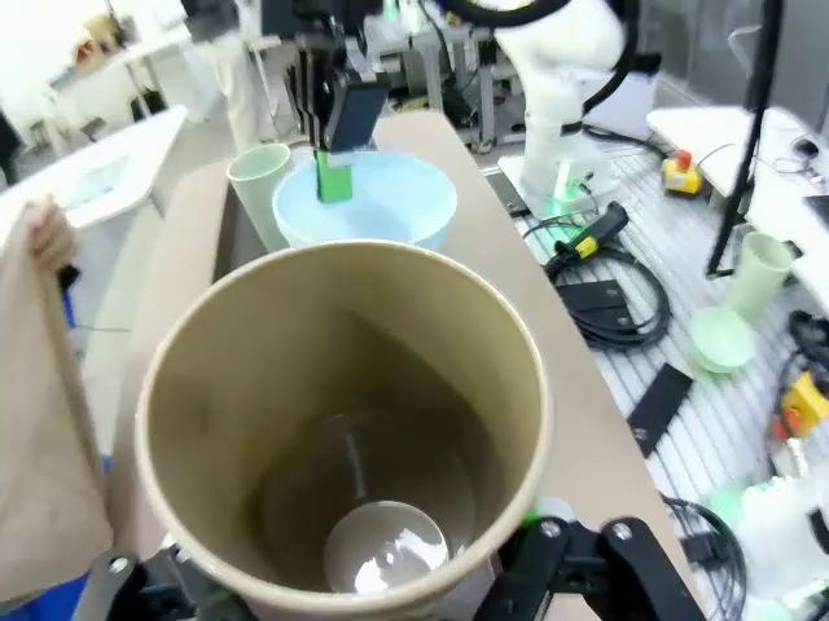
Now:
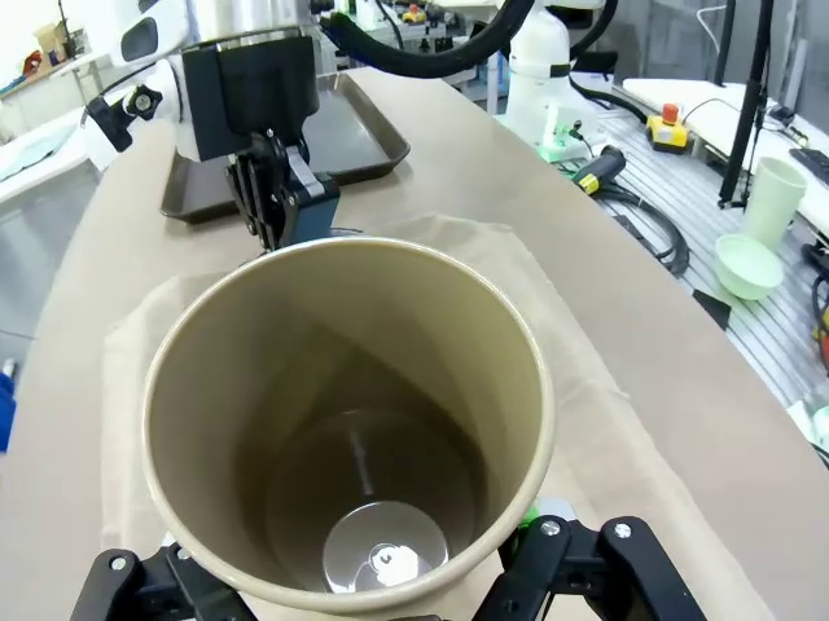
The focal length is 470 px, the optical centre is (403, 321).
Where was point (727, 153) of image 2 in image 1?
hidden
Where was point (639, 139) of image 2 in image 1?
[652, 181]
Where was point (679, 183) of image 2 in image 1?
[682, 235]
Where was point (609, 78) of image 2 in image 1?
[653, 79]
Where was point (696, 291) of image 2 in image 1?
[665, 365]
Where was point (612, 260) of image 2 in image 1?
[557, 367]
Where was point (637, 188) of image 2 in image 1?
[638, 244]
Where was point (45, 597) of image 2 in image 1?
hidden
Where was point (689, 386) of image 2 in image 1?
[586, 487]
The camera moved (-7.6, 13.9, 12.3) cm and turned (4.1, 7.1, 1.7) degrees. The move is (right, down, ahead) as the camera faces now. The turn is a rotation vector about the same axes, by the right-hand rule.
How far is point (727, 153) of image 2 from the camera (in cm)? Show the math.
Same point in image 1: hidden, so can't triangulate
Estimated depth ≈ 75.7 cm
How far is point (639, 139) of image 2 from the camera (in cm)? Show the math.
Same point in image 1: (652, 181)
Lens distortion: too large to triangulate
Estimated depth ≈ 88.7 cm
